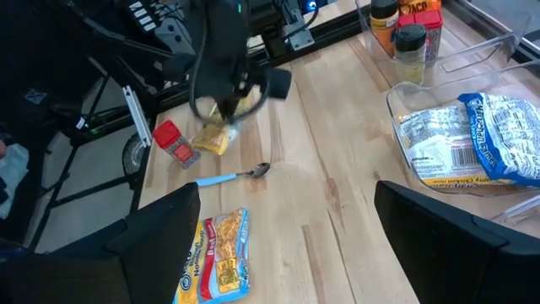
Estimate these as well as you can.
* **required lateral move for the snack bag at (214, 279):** left
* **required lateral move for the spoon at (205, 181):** left
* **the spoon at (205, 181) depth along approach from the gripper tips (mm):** 369
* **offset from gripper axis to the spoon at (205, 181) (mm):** 129 left, 182 down
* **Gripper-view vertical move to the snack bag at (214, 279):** down
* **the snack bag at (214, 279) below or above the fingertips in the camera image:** below
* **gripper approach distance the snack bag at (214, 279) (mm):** 185
